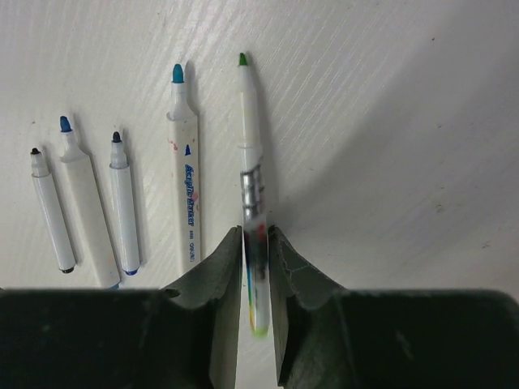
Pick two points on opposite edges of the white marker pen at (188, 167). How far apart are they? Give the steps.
Actual size ≈ 1.1 cm
Edges: (172, 169), (198, 167)
Size in pixels = √((198 - 172)² + (169 - 167)²) = 26 px
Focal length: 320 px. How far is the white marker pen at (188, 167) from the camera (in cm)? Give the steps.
Distance = focal length · actual size / size in pixels = 320 · 1.1 / 26 = 13.5 cm
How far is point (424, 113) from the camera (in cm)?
10.8
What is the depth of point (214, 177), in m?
0.143
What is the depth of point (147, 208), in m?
0.163
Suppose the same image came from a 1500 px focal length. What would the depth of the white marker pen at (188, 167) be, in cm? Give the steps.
Distance = focal length · actual size / size in pixels = 1500 · 1.1 / 26 = 63.5 cm
